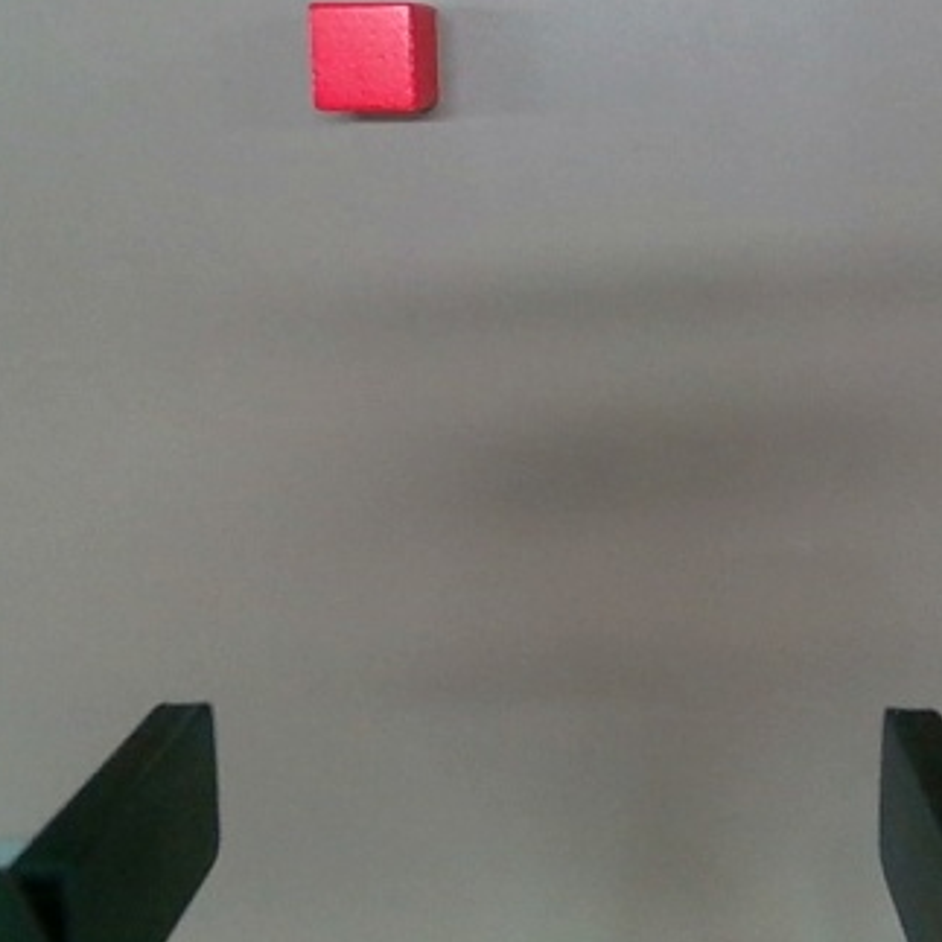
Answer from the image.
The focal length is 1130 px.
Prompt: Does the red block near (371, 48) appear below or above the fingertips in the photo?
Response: In the photo, the red block near (371, 48) is above the fingertips.

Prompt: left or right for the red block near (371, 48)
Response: I'm going with left.

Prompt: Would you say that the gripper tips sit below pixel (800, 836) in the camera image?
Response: No.

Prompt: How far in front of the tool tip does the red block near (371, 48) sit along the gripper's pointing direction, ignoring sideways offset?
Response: 370 mm more.

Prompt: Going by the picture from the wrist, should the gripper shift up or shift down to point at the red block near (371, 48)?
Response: Go up.

